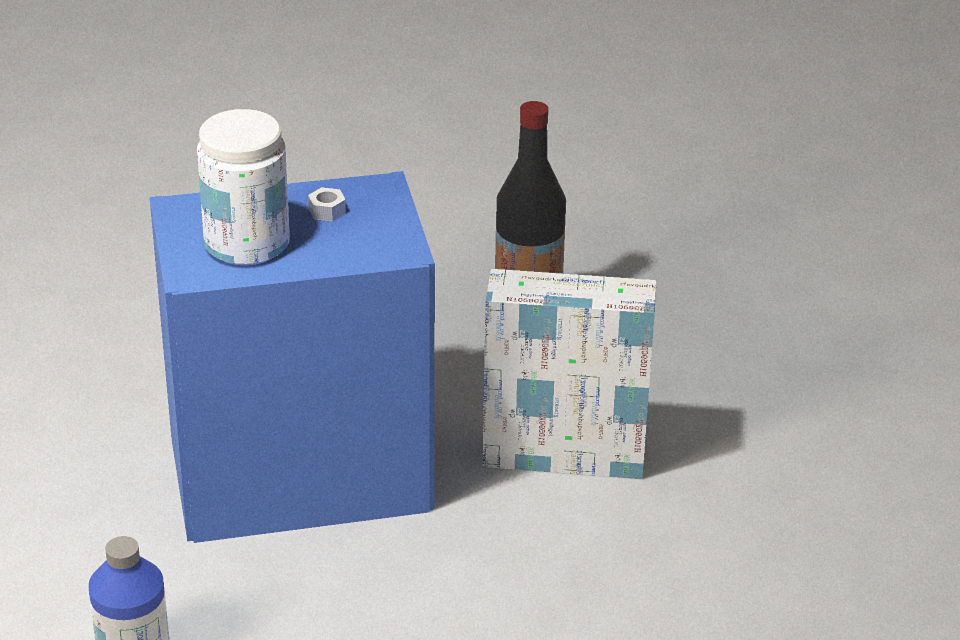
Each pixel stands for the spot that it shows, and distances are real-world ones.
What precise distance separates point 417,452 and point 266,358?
0.662ft

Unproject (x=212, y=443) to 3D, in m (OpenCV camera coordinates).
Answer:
(-0.261, 0.120, 2.127)

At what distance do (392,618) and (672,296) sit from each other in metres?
0.623

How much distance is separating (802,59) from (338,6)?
661mm

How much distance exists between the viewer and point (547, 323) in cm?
217.8

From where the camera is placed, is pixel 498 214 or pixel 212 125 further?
pixel 498 214

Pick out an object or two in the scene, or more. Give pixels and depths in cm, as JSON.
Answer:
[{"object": "bottle", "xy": [127, 595], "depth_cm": 197.6}, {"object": "jar", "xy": [243, 187], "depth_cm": 199.7}]

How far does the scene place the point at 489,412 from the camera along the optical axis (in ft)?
7.390

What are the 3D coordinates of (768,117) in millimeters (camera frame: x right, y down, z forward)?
(381, -267, 2883)

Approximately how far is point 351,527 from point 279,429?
0.149 meters

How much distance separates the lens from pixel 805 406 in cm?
238.8

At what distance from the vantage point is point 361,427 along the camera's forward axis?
2.154m

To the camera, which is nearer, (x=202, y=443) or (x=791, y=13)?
(x=202, y=443)

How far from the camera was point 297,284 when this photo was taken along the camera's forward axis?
2.038m

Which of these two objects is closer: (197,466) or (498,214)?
(197,466)

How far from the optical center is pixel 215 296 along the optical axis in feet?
6.647

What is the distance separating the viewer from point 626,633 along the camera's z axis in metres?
2.100

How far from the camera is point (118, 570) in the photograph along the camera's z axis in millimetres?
1976
